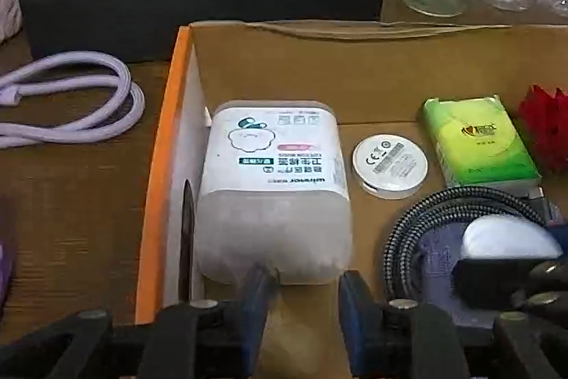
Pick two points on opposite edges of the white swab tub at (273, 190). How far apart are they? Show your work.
Physical size ≈ 6.3 cm
Edges: (199, 193), (349, 193)
Size in pixels = 349 - 199 = 150 px
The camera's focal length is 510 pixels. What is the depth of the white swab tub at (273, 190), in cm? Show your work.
Depth = focal length × physical size / size in pixels = 510 × 6.3 / 150 = 21.4 cm
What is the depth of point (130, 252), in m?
0.24
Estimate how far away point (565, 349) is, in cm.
8.0
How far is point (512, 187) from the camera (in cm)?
24.9
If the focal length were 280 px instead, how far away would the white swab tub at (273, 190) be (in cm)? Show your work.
Depth = focal length × physical size / size in pixels = 280 × 6.3 / 150 = 11.8 cm
